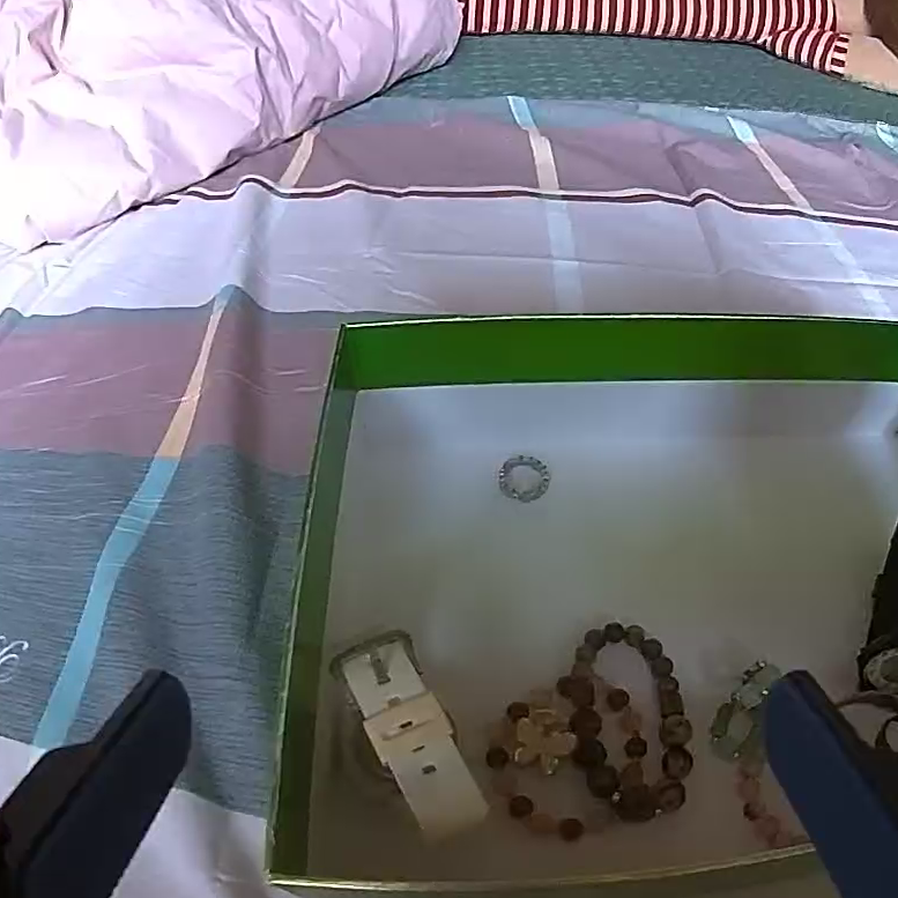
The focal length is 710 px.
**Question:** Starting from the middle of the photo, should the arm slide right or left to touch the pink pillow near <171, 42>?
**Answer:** left

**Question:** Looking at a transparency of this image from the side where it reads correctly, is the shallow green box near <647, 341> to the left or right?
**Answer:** right

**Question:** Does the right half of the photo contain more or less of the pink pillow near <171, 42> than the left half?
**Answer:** less

